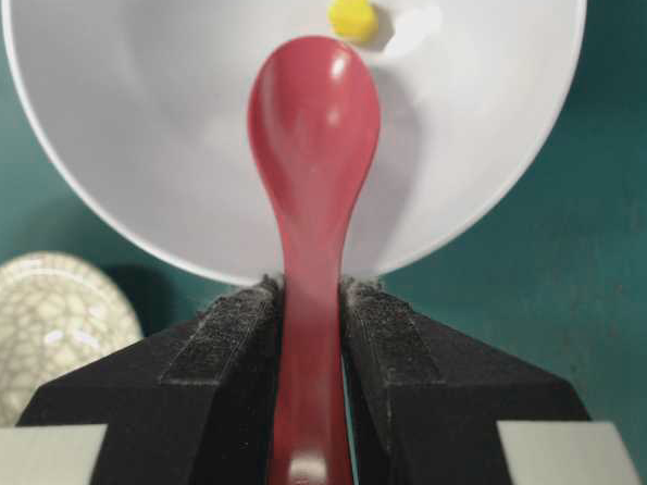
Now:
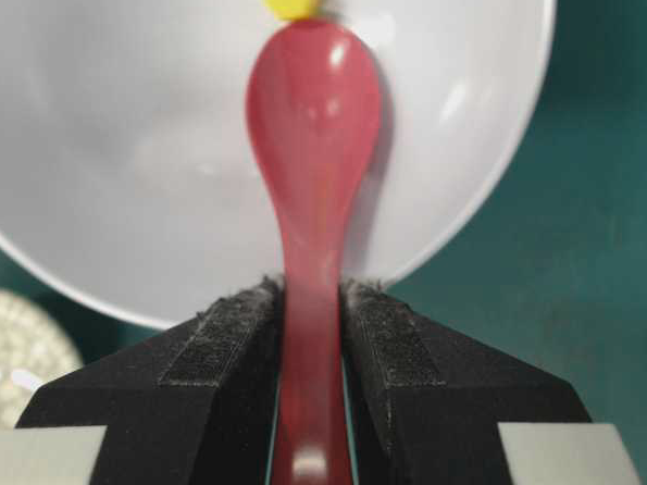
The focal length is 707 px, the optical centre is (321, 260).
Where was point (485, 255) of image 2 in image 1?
[514, 238]
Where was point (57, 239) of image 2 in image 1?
[132, 201]
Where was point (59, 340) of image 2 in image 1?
[118, 303]
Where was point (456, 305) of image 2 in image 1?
[485, 284]
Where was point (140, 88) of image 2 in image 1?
[203, 74]
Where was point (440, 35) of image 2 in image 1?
[482, 29]
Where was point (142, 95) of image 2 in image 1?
[205, 80]
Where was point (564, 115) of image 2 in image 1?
[590, 110]
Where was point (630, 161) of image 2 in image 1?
out of view
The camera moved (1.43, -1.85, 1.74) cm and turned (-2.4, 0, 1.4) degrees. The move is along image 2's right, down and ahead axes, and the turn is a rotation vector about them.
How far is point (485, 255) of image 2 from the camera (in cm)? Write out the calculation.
In image 1: (514, 238)
Lens distortion: small
Without the rotation = (514, 238) rotated by (2.4, 0, -1.4) degrees = (513, 204)
Shift in y = 204 - 255 = -51 px
Pixels from centre = 204 - 260 = -56 px
Depth = (focal length * move down - pixels from centre * move ahead) / shift = (707 * (-1.85) - (-56) * 1.74) / (-51) = (-1307.95 - (-97.44)) / (-51) = -1210.51 / (-51) = 23.7 cm
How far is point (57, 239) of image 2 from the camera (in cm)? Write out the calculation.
In image 1: (132, 201)
Lens distortion: small
Without the rotation = (132, 201) rotated by (2.4, 0, -1.4) degrees = (129, 176)
Shift in x = 129 - 57 = 72 px
Pixels from centre = 129 - 321 = -192 px
Depth = (focal length * move right - pixels from centre * move ahead) / shift = (707 * 1.43 - (-192) * 1.74) / 72 = (1011.01 - (-334.08)) / 72 = 1345.09 / 72 = 18.7 cm
